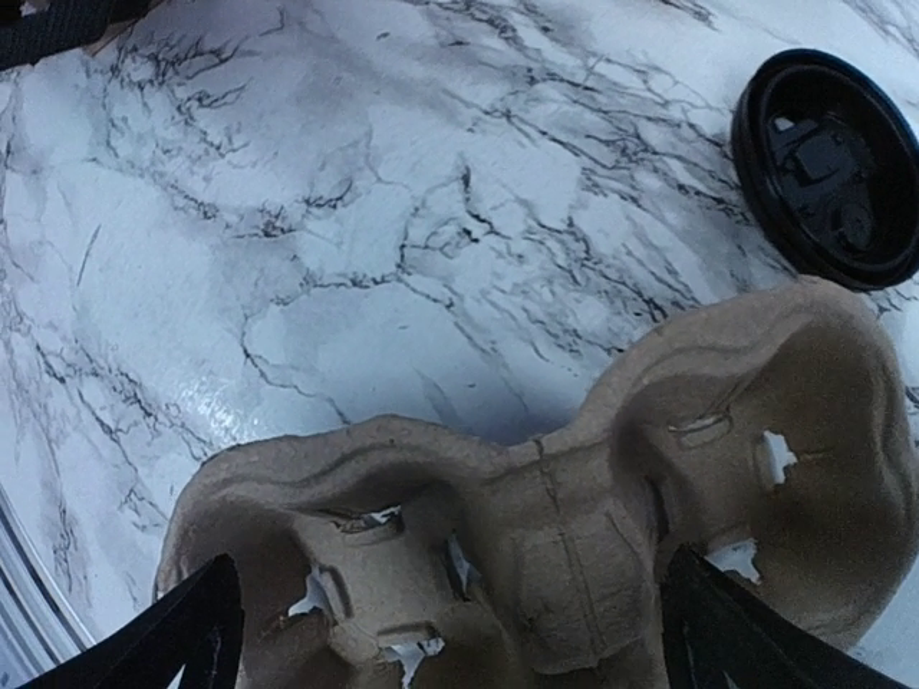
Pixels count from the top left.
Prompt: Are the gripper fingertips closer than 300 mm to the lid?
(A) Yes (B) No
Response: (A)

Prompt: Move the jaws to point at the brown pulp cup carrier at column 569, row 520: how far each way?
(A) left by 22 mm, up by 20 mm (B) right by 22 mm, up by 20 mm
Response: (B)

